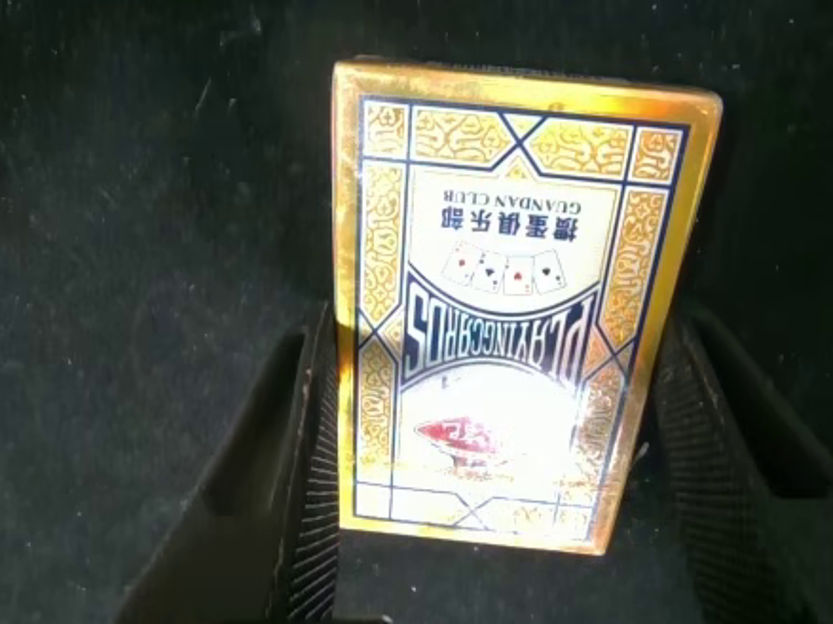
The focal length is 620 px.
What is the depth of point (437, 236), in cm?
10.8
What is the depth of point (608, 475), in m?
0.129
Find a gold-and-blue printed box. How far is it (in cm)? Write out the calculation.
Location: (515, 312)
Endpoints: (334, 290), (664, 325)
Span in the image = √((664 - 334)² + (325 - 290)²) = 332 px
Physical span ≈ 6.1 cm
Distance from the camera = focal length × physical span / span in the image = 620 × 6.1 / 332 = 11.4 cm
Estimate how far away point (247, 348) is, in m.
0.132
